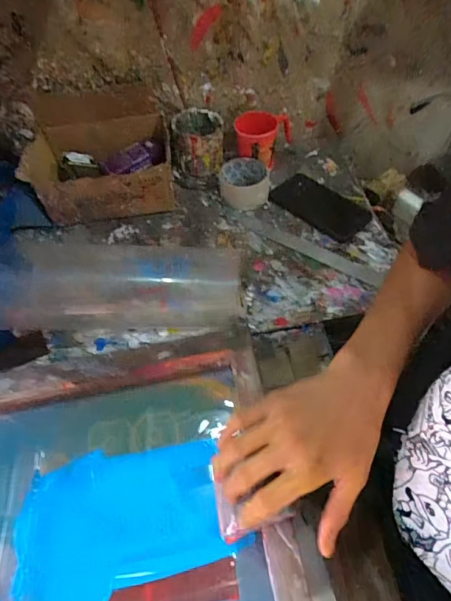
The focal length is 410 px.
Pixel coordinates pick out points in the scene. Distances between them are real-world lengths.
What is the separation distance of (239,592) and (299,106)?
734 mm

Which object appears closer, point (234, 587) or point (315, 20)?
point (234, 587)

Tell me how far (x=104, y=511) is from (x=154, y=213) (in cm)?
44.6

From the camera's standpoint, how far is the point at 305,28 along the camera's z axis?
2.061 feet

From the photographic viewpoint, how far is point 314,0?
60.8cm

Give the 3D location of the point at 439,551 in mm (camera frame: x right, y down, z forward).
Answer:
(173, 202, 333)

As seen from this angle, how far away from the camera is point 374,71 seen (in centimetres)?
68.6

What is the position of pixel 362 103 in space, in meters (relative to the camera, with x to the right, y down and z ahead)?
(0.240, -0.343, 0.720)

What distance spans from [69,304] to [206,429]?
0.250m

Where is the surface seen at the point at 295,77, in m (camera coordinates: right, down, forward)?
(0.119, -0.376, 0.696)

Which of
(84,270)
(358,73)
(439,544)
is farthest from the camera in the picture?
(358,73)

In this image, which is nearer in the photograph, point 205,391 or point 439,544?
point 439,544

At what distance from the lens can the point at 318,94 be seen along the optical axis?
29.24 inches

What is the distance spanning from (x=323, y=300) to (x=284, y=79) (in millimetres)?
393

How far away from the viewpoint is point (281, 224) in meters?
0.663

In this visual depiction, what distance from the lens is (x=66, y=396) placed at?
47.5 centimetres

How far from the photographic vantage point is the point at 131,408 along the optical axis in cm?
46.7

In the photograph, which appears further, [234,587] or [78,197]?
[78,197]

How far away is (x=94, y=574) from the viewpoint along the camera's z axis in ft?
1.253

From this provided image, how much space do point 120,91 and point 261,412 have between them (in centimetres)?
56.7

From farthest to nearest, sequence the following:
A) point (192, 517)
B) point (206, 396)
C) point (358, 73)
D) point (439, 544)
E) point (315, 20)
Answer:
point (358, 73), point (315, 20), point (206, 396), point (192, 517), point (439, 544)

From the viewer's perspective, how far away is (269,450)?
334 mm

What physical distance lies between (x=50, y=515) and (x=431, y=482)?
1.183ft
